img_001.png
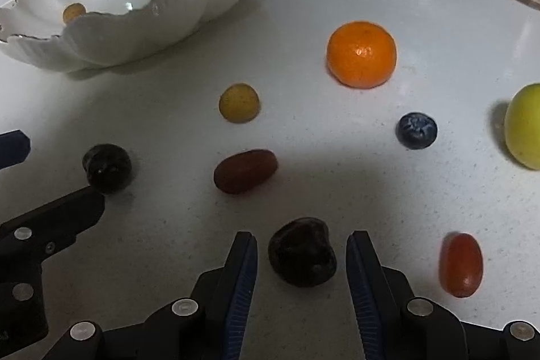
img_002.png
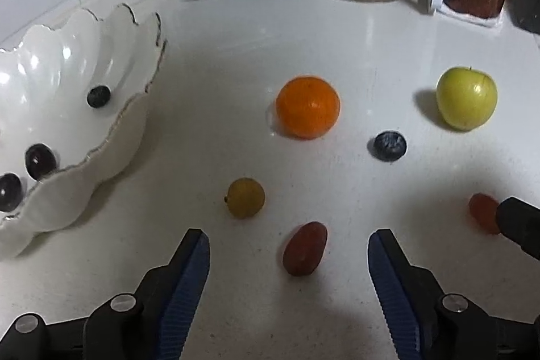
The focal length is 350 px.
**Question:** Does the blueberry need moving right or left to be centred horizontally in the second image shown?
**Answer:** left

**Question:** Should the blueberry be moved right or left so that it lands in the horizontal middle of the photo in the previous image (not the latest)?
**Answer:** left

